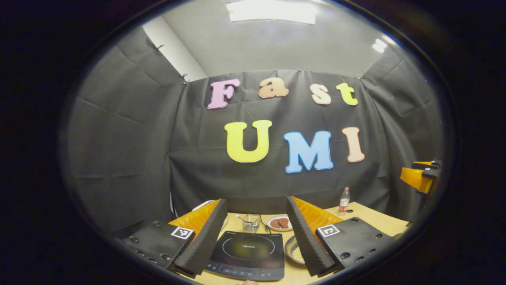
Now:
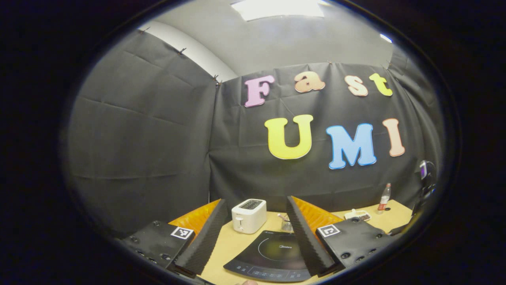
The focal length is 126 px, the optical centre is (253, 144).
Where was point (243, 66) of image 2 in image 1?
[214, 66]
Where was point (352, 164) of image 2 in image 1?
[308, 168]
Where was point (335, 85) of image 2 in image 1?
[298, 93]
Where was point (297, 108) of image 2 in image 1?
[258, 113]
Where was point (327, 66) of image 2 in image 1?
[295, 73]
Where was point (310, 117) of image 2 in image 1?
[269, 122]
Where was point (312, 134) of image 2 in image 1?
[269, 139]
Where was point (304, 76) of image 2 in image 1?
[270, 82]
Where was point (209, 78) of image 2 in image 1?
[177, 77]
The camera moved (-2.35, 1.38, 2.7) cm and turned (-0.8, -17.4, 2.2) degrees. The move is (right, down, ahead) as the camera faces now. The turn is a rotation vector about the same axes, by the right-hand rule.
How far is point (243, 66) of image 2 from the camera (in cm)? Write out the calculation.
Match in image 1: (214, 66)
Lens distortion: too large to triangulate
Depth by eye ≈ 257.0 cm
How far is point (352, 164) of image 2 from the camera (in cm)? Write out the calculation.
Match in image 1: (308, 168)
Lens distortion: too large to triangulate
Depth by eye ≈ 66.1 cm
